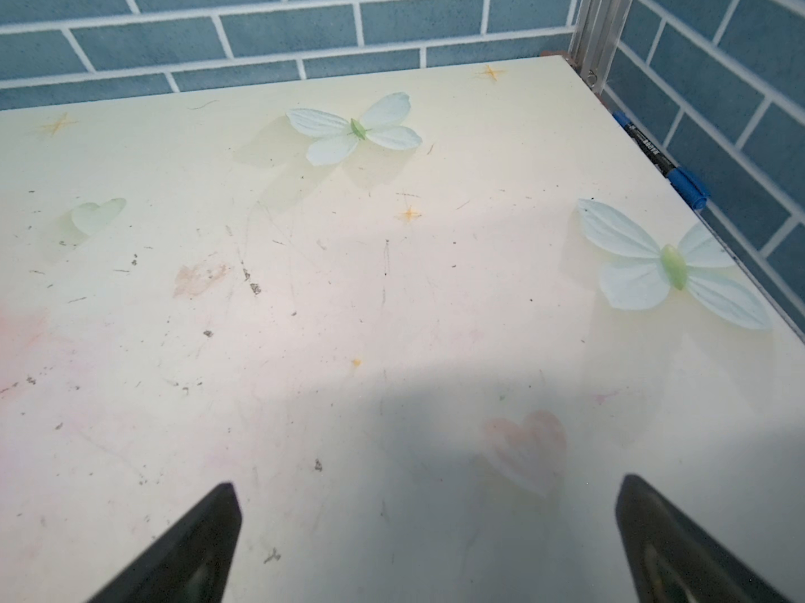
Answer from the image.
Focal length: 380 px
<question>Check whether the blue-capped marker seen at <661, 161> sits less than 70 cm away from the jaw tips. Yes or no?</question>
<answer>yes</answer>
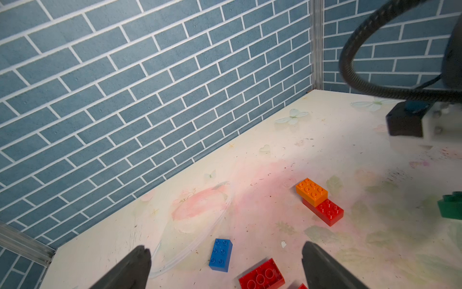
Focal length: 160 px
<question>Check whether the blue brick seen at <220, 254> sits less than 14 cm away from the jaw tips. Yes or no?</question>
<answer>no</answer>
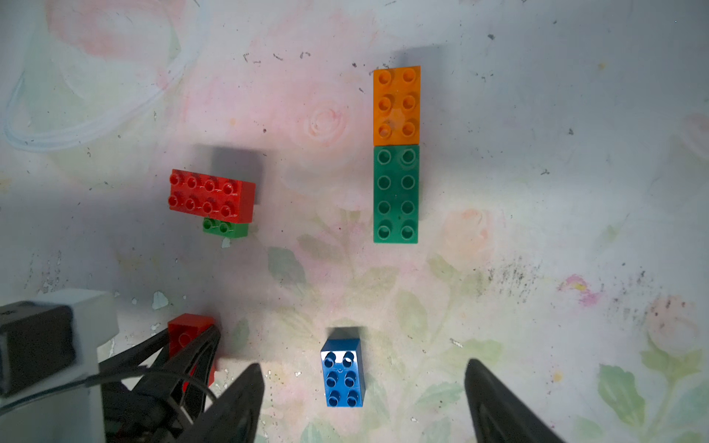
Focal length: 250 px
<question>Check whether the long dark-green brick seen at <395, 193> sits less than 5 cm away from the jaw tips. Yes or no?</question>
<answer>no</answer>
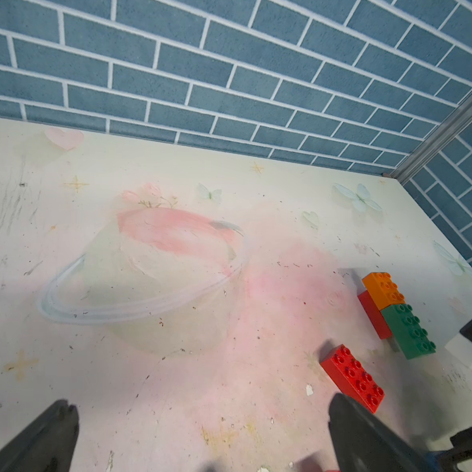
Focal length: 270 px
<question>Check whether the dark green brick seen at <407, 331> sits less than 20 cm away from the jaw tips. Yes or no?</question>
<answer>no</answer>
